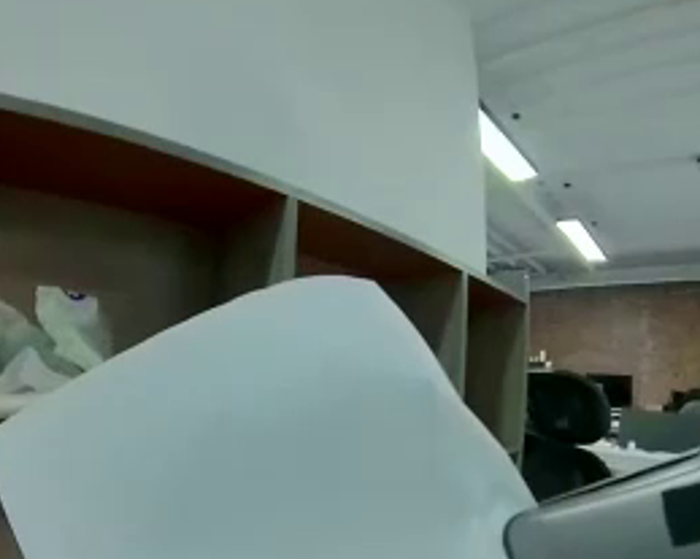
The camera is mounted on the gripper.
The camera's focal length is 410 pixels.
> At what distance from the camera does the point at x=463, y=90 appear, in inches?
39.7
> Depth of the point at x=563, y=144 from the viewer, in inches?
113.2
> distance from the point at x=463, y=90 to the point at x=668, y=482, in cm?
106.4
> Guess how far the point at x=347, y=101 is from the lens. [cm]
67.5
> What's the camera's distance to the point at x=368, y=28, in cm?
76.2
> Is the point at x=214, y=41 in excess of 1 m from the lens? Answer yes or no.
No.
